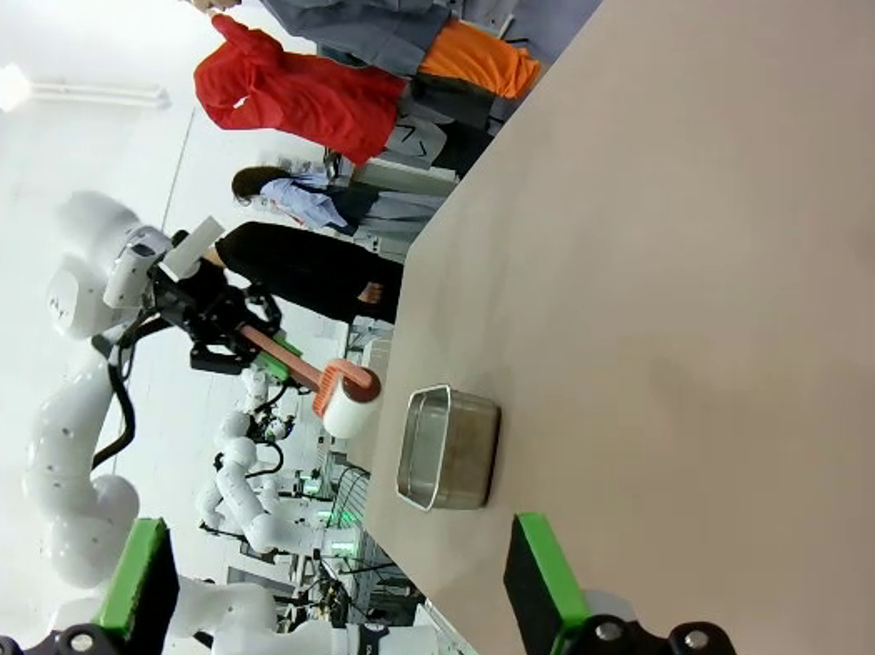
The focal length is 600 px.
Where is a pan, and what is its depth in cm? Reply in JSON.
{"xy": [447, 447], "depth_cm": 55.0}
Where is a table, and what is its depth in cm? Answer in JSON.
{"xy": [652, 294], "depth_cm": 35.2}
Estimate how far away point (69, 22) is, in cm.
341.8
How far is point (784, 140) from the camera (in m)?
0.23
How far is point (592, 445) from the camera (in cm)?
39.5
